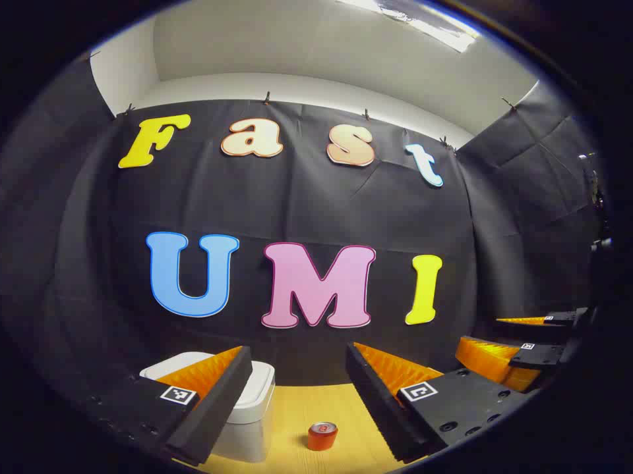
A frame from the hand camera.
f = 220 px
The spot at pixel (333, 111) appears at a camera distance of seventy-seven centimetres.
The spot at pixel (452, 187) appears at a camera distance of seventy-nine centimetres.
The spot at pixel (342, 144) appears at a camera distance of seventy-four centimetres.
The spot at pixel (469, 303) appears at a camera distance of seventy-two centimetres.
